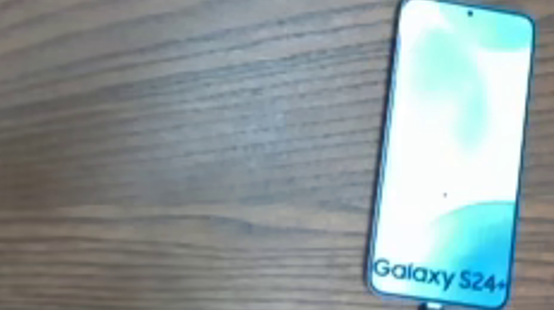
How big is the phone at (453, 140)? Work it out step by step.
Real size ≈ 15.6 cm
Edges: (436, 300), (469, 4)
Size in the image = √((469 - 436)² + (300 - 4)²) = 298 px
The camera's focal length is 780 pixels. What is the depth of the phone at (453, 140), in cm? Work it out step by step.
Distance = focal length × real size / size in the image = 780 × 15.6 / 298 = 40.8 cm
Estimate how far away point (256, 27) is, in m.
0.413
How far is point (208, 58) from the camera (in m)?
0.408
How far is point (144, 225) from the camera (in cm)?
39.5
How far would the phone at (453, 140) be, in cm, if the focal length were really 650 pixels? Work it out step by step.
Distance = focal length × real size / size in the image = 650 × 15.6 / 298 = 34.0 cm
